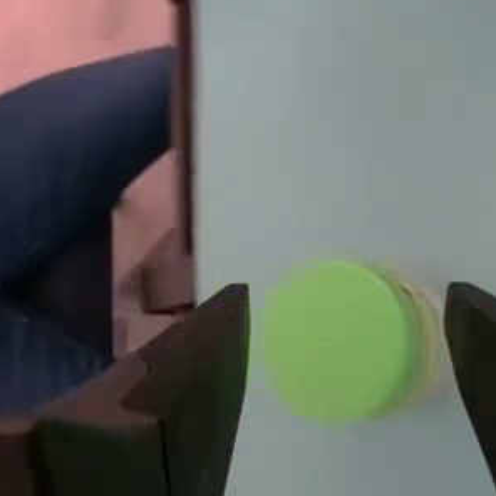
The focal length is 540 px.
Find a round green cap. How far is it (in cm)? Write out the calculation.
Location: (342, 330)
Opposite edges: (330, 261), (353, 419)
Size in the image = sqrt((353 - 330)**2 + (419 - 261)**2) = 160 px
Real size ~ 4.1 cm
Distance = focal length * real size / size in the image = 540 * 4.1 / 160 = 13.8 cm
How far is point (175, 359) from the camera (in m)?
0.072
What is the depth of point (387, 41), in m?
0.260
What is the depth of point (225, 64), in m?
0.297
